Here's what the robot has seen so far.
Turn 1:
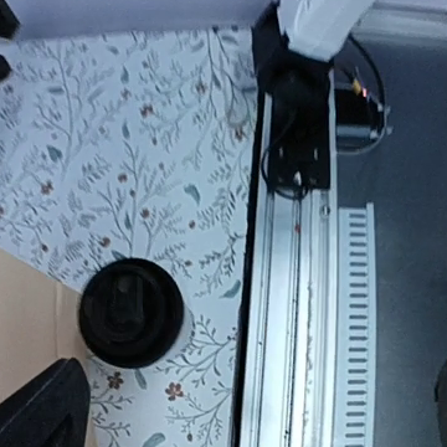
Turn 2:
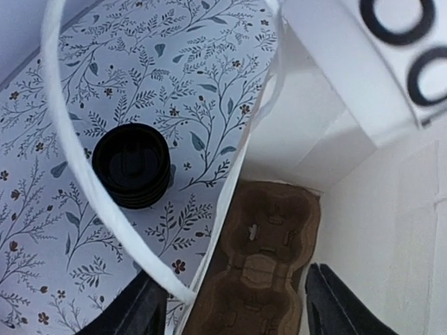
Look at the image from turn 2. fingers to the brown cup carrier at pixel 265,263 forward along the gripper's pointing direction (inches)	5.4
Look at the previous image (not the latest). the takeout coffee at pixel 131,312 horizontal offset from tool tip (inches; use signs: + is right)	-3.8
